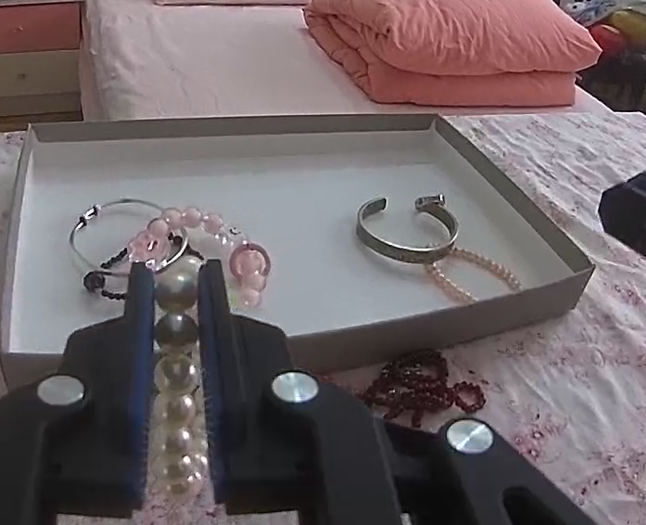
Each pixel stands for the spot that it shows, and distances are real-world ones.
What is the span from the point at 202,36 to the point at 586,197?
4.157ft

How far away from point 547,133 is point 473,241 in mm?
252

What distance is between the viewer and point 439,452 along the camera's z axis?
2.92 inches

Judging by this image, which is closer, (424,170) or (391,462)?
(391,462)

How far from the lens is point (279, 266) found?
0.336 meters

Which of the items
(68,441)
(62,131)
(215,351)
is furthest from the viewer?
(62,131)

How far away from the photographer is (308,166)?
42.6 centimetres

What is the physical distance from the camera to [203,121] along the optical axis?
396 mm

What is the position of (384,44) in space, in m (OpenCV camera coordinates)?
(0.155, -0.484, 1.236)

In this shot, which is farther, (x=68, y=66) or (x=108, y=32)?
(x=68, y=66)

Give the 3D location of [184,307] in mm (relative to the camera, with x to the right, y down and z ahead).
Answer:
(-29, 10, 120)

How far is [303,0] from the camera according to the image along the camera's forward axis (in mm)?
1801

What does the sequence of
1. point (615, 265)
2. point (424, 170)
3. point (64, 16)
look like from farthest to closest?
point (64, 16) > point (424, 170) > point (615, 265)

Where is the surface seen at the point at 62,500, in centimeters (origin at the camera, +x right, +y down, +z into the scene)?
(-3.0, 3.2, 6.3)

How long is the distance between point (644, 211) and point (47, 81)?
2.001m

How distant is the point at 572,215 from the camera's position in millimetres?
440

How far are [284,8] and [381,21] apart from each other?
686 millimetres

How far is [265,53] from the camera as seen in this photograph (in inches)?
56.34

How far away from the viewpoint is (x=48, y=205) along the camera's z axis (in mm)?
332

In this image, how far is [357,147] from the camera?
17.77 inches

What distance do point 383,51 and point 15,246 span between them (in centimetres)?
111.9

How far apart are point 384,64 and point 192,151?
0.988 metres
